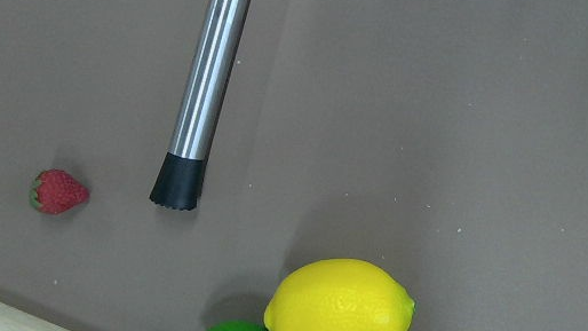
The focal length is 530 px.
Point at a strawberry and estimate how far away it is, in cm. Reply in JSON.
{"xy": [56, 191], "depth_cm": 37.2}
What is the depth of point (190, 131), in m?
0.36
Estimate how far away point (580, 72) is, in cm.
33.7
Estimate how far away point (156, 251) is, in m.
0.39
